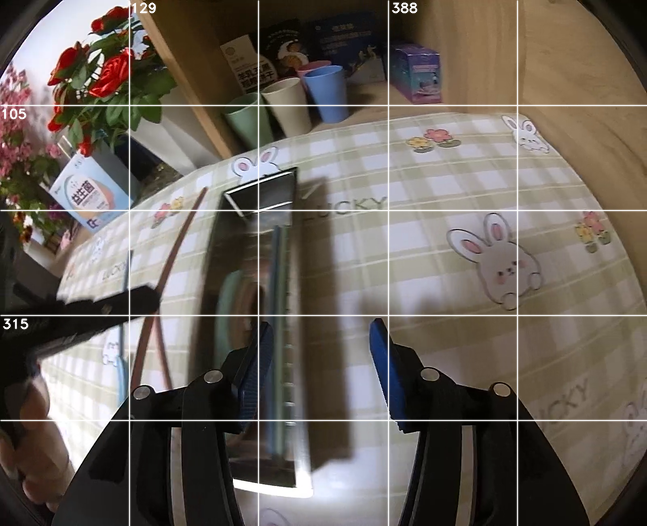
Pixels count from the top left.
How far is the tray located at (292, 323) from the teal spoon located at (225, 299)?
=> The distance is about 2.7 inches.
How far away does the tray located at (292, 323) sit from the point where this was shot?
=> About 6.5 inches.
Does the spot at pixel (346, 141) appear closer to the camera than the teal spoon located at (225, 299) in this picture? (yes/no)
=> no
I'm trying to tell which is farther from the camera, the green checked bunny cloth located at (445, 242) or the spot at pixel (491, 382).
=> The green checked bunny cloth located at (445, 242), by depth.
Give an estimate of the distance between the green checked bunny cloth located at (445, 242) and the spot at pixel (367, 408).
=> About 6.1 inches apart.
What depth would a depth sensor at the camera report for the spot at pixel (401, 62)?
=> Somewhere near 13.6 inches.
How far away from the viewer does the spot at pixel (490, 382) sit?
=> It's 5.4 inches away.
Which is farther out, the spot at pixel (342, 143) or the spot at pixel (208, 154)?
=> It would be the spot at pixel (208, 154).
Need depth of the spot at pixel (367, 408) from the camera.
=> Depth: 6.1 inches.
